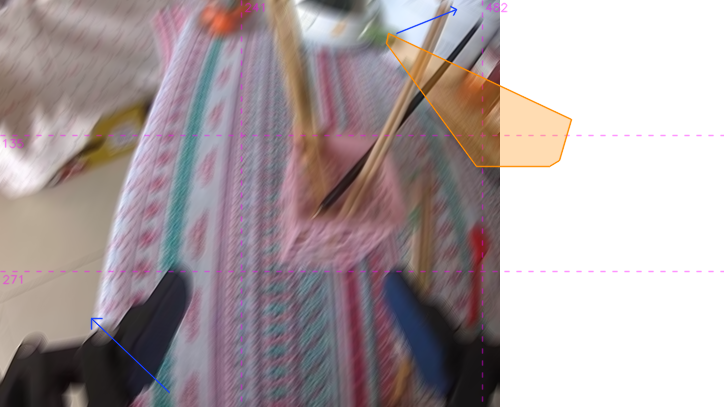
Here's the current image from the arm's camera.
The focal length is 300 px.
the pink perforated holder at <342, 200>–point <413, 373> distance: 176 mm
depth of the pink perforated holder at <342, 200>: 230 mm
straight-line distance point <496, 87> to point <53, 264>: 917 mm
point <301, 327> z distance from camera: 234 mm
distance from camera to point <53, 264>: 541 mm
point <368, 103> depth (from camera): 369 mm
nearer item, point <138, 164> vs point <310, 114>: point <310, 114>
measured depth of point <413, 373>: 212 mm
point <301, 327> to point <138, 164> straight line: 224 mm
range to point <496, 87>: 337 mm
